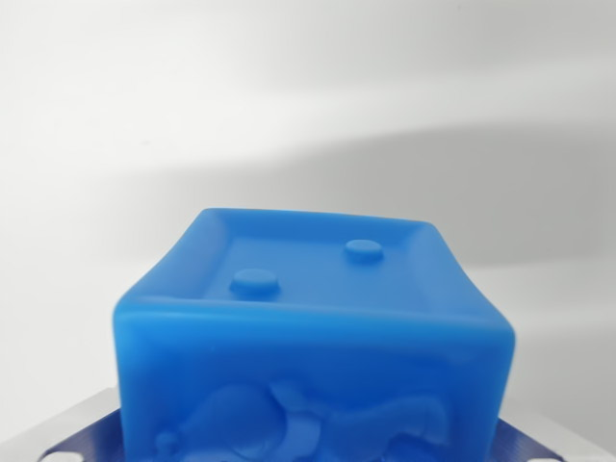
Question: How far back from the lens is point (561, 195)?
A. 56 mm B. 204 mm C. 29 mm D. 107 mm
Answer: B. 204 mm

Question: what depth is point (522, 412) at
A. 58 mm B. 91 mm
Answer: B. 91 mm

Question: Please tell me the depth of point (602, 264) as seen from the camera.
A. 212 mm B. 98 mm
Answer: A. 212 mm

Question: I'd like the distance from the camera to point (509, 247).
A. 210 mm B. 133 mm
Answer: A. 210 mm

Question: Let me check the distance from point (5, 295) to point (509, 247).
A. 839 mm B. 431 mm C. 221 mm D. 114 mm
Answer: C. 221 mm

